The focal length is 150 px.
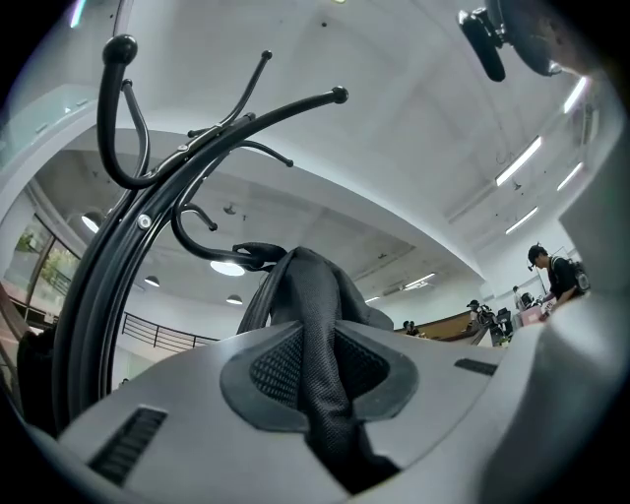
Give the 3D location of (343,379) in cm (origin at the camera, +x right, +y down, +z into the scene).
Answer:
(2.0, 8.8, 8.1)

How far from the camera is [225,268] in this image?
1992mm

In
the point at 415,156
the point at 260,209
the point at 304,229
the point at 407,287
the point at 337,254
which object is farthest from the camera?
the point at 407,287

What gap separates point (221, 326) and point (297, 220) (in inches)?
188.05

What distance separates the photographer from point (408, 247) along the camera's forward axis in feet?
12.65

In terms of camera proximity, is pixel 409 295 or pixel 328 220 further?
pixel 409 295

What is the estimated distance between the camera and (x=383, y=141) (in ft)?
5.93

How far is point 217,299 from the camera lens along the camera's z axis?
4.74 meters

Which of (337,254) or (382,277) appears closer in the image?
(337,254)

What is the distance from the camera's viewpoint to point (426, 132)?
1586 millimetres

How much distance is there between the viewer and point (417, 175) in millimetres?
2220

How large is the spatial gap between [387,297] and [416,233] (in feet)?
18.44

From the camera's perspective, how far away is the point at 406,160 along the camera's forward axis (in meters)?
2.03

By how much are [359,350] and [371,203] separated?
3.648 feet

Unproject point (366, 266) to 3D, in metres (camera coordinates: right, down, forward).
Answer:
(1.759, 0.560, 4.771)

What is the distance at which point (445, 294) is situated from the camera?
13.849 feet

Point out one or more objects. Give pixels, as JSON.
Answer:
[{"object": "strap", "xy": [259, 294]}]

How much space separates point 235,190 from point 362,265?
4.11 meters
